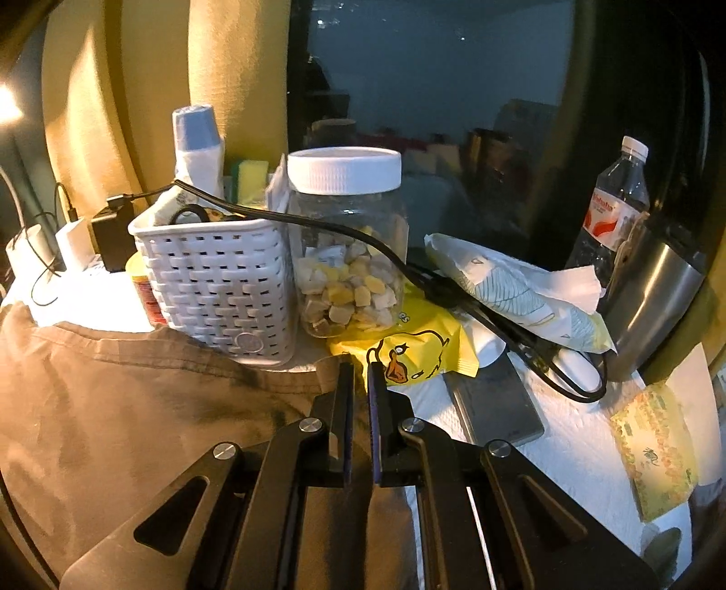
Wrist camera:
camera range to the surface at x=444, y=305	20 cm
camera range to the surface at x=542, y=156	34 cm
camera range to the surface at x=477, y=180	37 cm
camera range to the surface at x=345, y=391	10 cm
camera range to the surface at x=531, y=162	35 cm
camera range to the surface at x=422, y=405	18 cm
